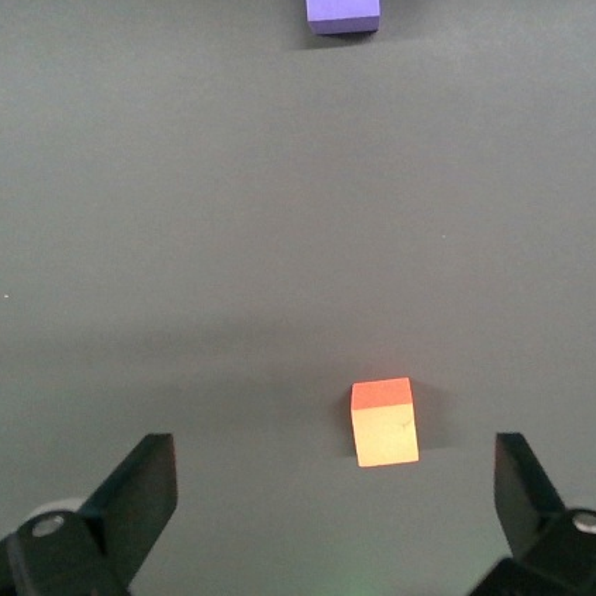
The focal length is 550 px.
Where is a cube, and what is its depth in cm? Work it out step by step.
Pixel: (382, 416)
Edge pixels: (378, 381), (388, 464)
Size in pixels = √((388 − 378)² + (464 − 381)²) = 84 px
Physical size ≈ 8.3 cm
Distance = focal length × physical size / size in pixels = 550 × 8.3 / 84 = 54.3 cm
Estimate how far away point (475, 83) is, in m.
0.524
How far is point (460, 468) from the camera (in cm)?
60.7
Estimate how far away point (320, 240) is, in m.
0.556
